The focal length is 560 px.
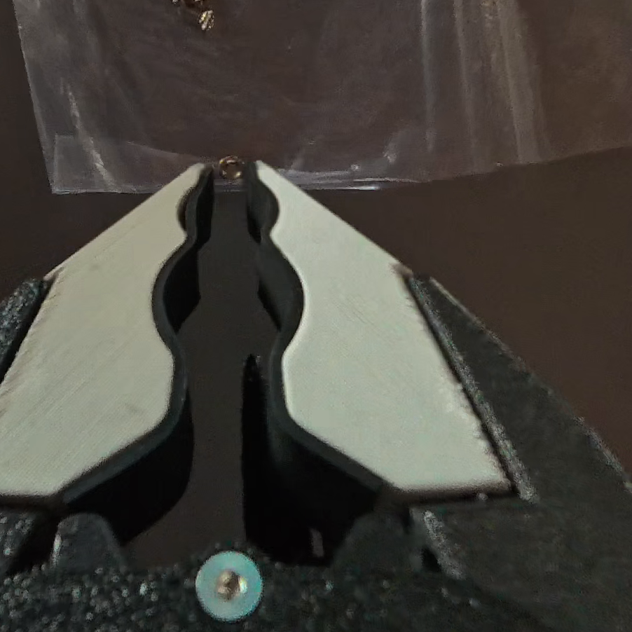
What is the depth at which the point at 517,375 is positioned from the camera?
84 millimetres

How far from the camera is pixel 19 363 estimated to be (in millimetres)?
76

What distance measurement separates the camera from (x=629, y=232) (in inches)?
6.34

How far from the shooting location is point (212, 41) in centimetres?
14.4

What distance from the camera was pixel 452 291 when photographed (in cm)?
16.0

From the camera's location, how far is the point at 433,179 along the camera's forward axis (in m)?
0.154

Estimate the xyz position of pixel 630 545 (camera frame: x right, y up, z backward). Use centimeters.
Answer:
(3.1, -2.2, -6.9)

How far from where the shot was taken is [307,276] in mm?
96

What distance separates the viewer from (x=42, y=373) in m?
0.075

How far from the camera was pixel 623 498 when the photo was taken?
72 millimetres

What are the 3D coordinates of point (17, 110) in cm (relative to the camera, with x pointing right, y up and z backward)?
(-8.5, 5.9, -14.2)
